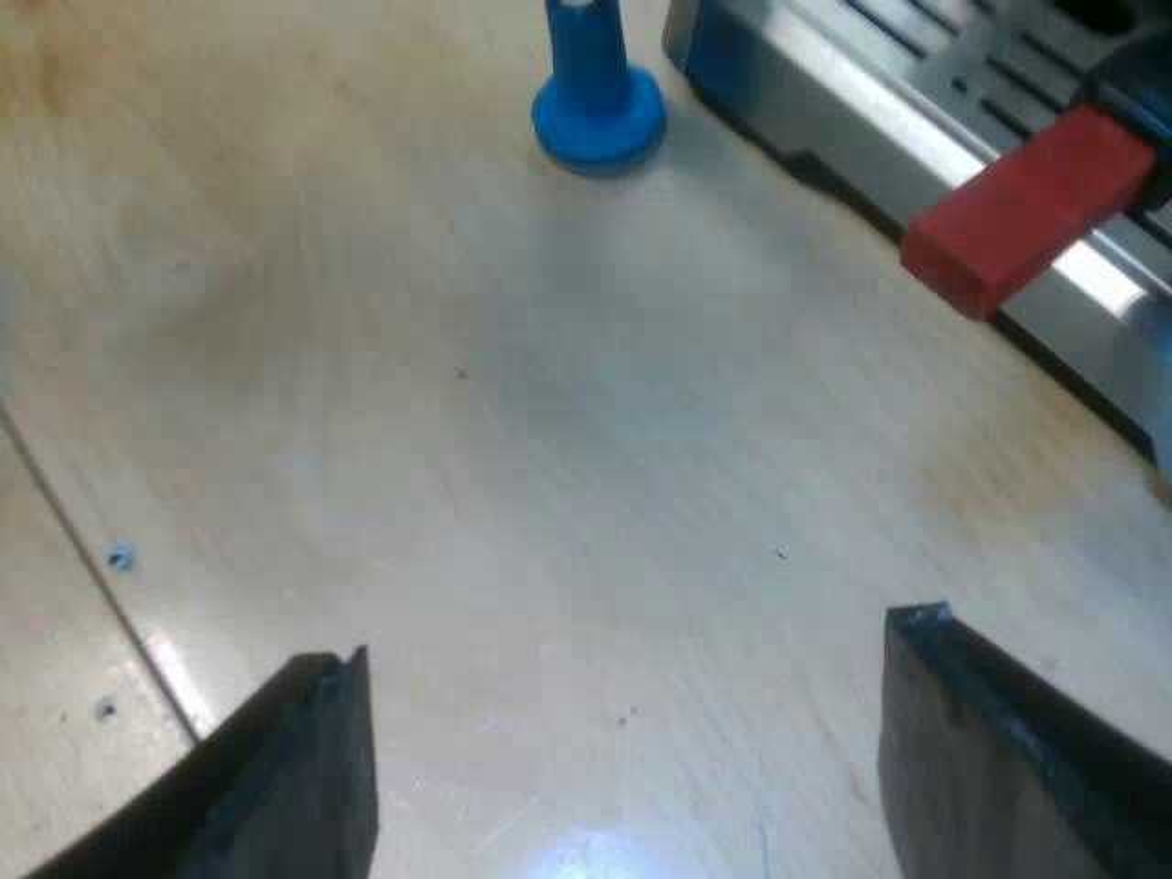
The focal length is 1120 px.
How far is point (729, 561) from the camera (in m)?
0.359
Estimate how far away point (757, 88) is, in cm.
40.1
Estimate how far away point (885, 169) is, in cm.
37.1
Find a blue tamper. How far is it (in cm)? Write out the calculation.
Position in the image: (597, 94)
Endpoints: (541, 88), (658, 88)
Size in the image = 658 - 541 = 117 px
True size: about 4.5 cm
Distance = focal length * true size / size in the image = 1120 * 4.5 / 117 = 43.1 cm
